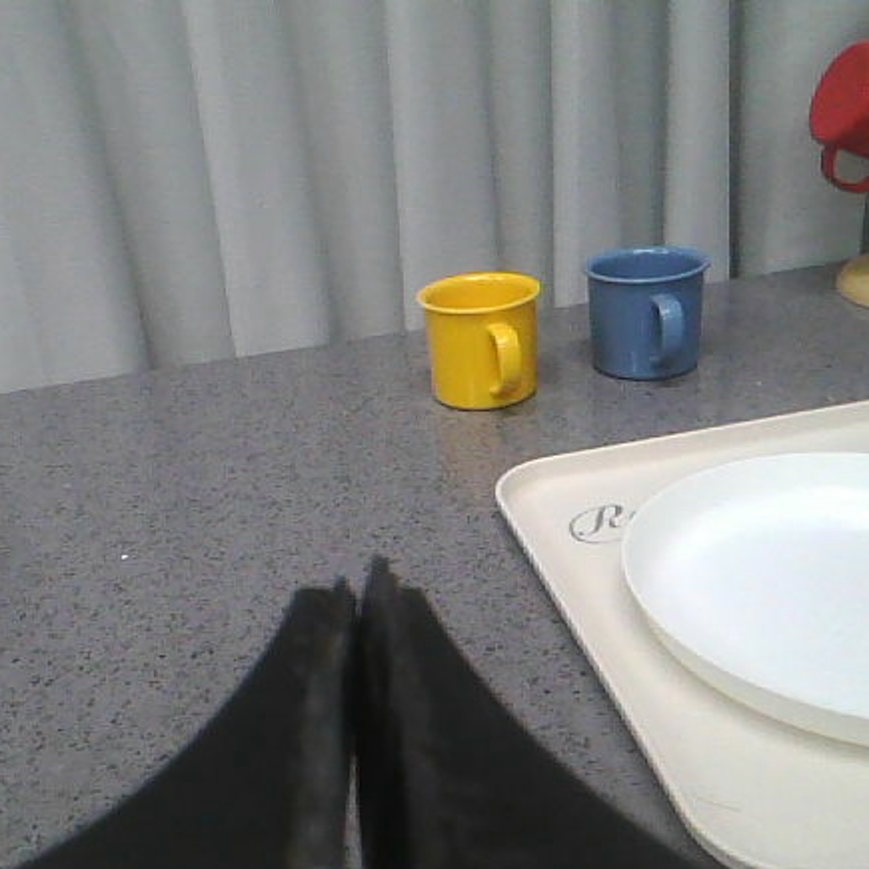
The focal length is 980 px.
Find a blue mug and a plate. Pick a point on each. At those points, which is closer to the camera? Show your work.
Blue mug: pixel (648, 288), depth ~ 60.5 cm
Plate: pixel (826, 584), depth ~ 40.8 cm
Comparison: 40.8 < 60.5
Answer: plate
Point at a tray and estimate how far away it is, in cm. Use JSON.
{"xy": [804, 810], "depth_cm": 30.6}
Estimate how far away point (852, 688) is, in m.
0.351
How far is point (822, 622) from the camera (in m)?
0.387
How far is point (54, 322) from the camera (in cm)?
73.6
